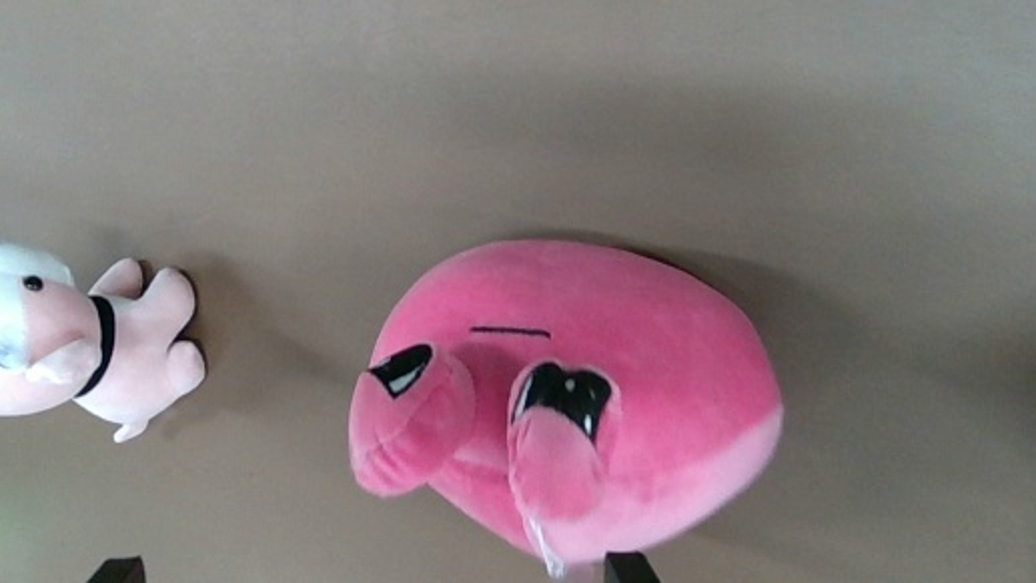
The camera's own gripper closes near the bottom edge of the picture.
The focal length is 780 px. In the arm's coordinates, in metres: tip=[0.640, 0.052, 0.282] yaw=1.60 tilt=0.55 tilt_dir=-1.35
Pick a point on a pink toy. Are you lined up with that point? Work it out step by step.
Pink toy: pixel (584, 403)
Going straight down, the gripper lands at: (558, 408)
Gap right in the picture ≈ 0.005 m
Gap up in the picture ≈ -0.001 m
Picture right, in the arm's axes = (cos(yaw), sin(yaw)) = (cos(1.60), sin(1.60)) = (-0.029, 1.000)
Picture up, in the arm's axes = (-sin(yaw), cos(yaw)) = (-1.000, -0.029)
Move = gap right × picture right + gap up × picture up = 0.005 × (-0.029, 1.000) + (-0.001) × (-1.000, -0.029) = (0.001, 0.005) m
Goal = tip + move = (0.640, 0.052) + (0.001, 0.005) = (0.641, 0.057) m
Length of the move = √(0.001² + 0.005²) = 0.005 m
Lined up (within 0.02 m)? 0.005 < 0.02, so yes
